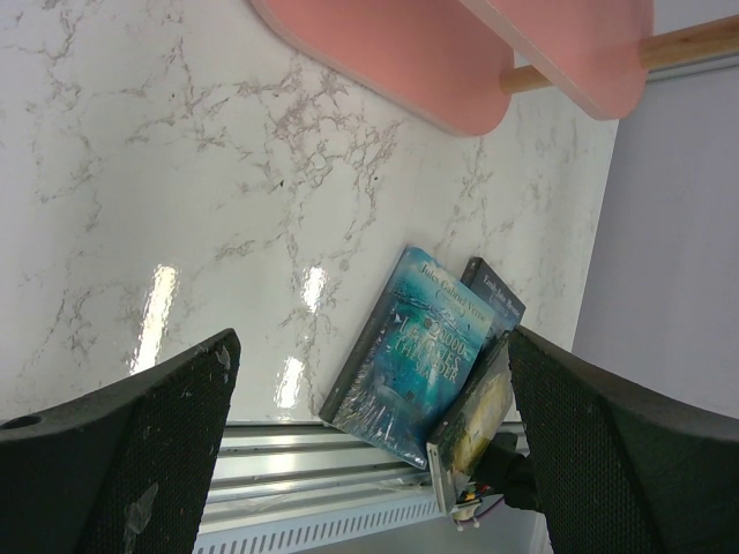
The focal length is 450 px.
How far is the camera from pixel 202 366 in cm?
12.0

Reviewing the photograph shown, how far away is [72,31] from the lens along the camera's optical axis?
303 mm

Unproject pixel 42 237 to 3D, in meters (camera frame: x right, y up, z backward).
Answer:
(-0.228, 0.028, -0.305)

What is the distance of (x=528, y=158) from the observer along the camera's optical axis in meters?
0.695

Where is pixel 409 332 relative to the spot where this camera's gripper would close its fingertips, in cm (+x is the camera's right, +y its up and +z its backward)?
(3.9, -4.3, -36.4)

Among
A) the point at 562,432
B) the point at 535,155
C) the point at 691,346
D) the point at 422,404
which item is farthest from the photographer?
the point at 691,346

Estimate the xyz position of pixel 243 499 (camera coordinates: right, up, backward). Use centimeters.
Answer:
(-12.7, -21.1, -43.0)

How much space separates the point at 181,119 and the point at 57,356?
19.9 cm

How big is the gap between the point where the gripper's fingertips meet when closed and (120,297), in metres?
0.272

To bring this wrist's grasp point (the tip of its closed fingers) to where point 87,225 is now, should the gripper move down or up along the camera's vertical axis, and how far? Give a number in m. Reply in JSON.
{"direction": "up", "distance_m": 0.057}

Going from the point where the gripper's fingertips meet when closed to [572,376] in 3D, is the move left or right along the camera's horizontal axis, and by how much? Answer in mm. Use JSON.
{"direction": "right", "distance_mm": 46}

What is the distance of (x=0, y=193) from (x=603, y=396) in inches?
14.09

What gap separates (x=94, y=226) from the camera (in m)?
0.325

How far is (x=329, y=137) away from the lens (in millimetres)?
449

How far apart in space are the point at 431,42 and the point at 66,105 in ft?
1.156

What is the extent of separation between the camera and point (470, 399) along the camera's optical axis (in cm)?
55.9

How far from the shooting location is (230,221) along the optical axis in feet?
1.287

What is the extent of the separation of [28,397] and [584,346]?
88.2 centimetres

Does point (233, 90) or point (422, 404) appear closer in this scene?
point (233, 90)

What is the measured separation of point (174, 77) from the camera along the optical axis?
349 mm

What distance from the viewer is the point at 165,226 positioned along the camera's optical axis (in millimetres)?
358

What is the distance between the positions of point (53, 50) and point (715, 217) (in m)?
0.946

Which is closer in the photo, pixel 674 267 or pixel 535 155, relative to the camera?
pixel 535 155

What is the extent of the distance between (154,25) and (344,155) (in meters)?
0.196

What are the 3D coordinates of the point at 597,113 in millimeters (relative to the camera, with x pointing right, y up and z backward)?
(207, 154, -419)

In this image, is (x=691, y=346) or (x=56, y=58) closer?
(x=56, y=58)

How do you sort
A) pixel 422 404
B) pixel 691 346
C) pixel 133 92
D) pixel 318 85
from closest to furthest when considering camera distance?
pixel 133 92
pixel 318 85
pixel 422 404
pixel 691 346
